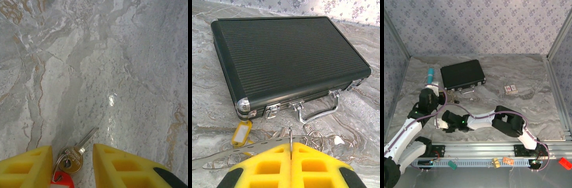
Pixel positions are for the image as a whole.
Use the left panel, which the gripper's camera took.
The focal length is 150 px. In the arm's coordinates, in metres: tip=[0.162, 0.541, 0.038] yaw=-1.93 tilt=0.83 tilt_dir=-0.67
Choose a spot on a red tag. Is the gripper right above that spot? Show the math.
Red tag: at (61, 180)
Spot straight below the gripper: (67, 151)
Offset right in the image ≈ -0.004 m
Offset up in the image ≈ -0.018 m
Image right, in the arm's axes = (cos(yaw), sin(yaw)) = (cos(-1.93), sin(-1.93)) = (-0.352, -0.936)
Image up, in the arm's axes = (-sin(yaw), cos(yaw)) = (0.936, -0.352)
Move = offset right × image right + offset up × image up = -0.004 × (-0.352, -0.936) + (-0.018) × (0.936, -0.352) = (-0.015, 0.010) m
Goal = tip + move = (0.162, 0.541) + (-0.015, 0.010) = (0.147, 0.551) m
Length of the move = √((-0.015)² + 0.010²) = 0.018 m
Lined up (within 0.02 m)? 0.018 < 0.02, so yes
